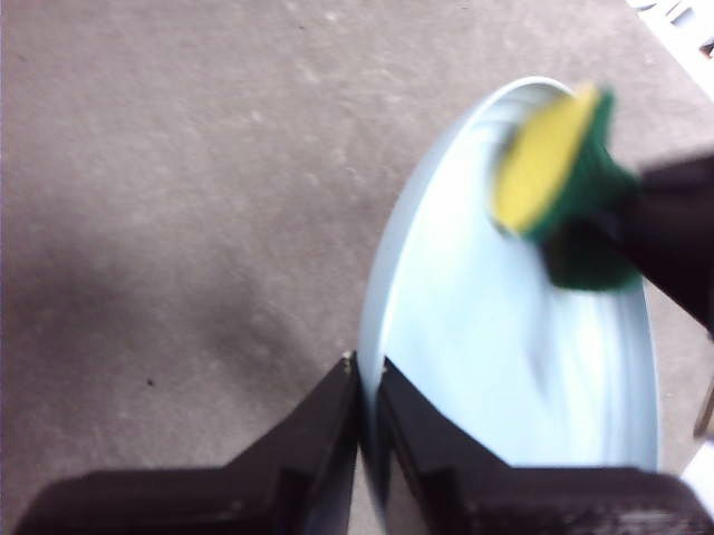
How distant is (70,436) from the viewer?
0.258 metres

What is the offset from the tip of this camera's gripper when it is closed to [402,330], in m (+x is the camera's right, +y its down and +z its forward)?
(0.009, -0.012, 0.022)

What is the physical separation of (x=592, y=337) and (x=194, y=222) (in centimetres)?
25.3

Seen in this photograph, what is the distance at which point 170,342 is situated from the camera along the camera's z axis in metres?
0.297

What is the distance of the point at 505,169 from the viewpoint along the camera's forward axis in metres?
0.184

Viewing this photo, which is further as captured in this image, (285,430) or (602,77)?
(602,77)

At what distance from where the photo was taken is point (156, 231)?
327 millimetres

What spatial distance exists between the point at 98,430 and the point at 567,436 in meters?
0.228

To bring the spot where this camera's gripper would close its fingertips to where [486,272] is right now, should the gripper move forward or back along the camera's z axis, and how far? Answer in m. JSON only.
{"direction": "forward", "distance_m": 0.054}

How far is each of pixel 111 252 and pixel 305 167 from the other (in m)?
0.159

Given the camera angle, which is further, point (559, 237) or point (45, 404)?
point (45, 404)

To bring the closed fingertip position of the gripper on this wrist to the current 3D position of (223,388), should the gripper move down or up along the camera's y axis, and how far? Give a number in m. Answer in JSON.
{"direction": "down", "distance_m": 0.041}

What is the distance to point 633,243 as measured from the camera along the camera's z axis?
191 millimetres

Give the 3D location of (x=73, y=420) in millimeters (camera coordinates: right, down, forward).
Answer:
(-150, 78, 262)

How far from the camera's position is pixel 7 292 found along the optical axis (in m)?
0.277

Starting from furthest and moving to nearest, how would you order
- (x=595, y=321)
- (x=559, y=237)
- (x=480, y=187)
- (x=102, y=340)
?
1. (x=102, y=340)
2. (x=595, y=321)
3. (x=559, y=237)
4. (x=480, y=187)

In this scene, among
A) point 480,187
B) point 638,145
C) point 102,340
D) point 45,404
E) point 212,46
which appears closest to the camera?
point 480,187

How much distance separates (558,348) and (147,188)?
274mm

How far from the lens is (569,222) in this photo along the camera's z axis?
197 mm

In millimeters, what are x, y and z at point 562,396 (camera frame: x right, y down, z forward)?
(79, 51, 203)

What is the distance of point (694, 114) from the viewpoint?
741 mm

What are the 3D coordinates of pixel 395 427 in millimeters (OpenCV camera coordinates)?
(5, 29, 92)

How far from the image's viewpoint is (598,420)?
0.703 ft

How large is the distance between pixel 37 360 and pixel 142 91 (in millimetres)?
208

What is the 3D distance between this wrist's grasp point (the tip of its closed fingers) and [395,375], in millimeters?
11

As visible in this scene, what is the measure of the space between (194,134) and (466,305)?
285 mm

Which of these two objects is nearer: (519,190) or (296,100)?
(519,190)
